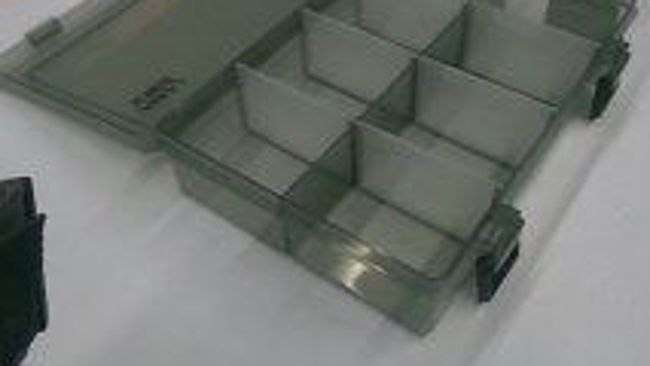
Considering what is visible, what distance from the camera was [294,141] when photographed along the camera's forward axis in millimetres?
299

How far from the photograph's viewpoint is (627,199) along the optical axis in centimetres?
28.9

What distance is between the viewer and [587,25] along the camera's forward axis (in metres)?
0.336

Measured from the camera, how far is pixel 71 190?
0.300 metres

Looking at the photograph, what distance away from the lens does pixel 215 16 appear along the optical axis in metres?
0.375

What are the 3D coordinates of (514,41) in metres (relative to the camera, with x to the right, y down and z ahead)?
(0.089, -0.067, 0.312)

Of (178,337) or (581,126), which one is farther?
(581,126)

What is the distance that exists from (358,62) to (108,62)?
0.135 m

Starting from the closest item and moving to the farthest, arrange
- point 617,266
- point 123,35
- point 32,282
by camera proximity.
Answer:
1. point 32,282
2. point 617,266
3. point 123,35

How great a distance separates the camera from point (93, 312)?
25.9cm

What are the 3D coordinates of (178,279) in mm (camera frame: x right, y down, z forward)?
(-60, 39, 269)

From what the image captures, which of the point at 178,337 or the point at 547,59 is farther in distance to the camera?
the point at 547,59

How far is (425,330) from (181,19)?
0.228 meters

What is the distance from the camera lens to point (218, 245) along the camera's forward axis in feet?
0.913

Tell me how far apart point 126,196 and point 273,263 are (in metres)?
0.077

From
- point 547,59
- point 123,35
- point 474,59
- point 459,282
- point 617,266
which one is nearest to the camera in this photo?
point 459,282

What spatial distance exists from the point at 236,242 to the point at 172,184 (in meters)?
0.046

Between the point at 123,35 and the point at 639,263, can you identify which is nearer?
the point at 639,263

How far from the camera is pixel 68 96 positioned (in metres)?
0.328

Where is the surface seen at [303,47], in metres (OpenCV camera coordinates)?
(-0.011, -0.068, 0.327)

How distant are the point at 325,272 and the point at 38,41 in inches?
8.70

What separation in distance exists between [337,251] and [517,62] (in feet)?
0.485

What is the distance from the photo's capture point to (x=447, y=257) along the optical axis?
0.270m
